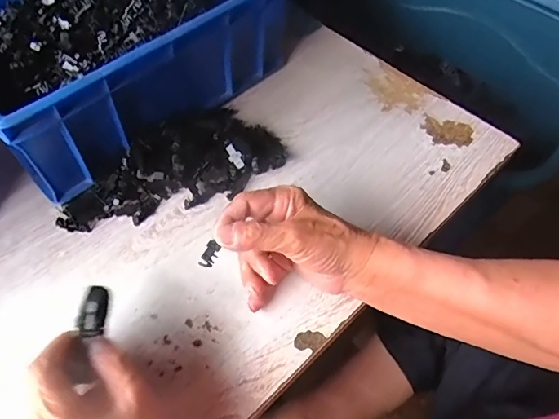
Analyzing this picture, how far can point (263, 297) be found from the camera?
39.7 cm

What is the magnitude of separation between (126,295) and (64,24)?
1.035 ft

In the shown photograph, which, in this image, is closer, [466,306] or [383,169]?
[466,306]

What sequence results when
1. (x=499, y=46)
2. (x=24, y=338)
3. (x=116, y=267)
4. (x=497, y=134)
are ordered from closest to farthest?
(x=24, y=338), (x=116, y=267), (x=497, y=134), (x=499, y=46)

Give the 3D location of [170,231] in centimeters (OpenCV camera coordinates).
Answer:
(-11.0, 2.3, 46.2)

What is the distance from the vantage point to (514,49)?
2.768 ft

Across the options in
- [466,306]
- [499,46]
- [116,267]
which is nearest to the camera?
[466,306]

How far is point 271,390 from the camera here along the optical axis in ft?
1.239

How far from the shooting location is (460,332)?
0.372m

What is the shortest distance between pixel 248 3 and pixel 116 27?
161mm

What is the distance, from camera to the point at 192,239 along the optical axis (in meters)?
0.457

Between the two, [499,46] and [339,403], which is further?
[499,46]

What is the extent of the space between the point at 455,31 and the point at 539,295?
28.43 inches

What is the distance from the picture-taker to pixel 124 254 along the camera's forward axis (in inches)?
17.48

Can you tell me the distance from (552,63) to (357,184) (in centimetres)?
59.0

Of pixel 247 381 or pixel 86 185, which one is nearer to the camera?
pixel 247 381

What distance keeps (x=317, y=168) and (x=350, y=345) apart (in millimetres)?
228

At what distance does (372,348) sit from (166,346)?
28.8 cm

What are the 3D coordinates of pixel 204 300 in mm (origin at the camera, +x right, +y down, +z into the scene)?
(-69, 84, 419)

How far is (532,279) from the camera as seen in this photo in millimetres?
342

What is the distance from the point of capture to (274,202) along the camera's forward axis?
0.381 metres

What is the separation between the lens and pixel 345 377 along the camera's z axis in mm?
558

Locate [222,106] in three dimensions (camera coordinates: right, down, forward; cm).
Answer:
(-7.1, -12.8, 56.5)
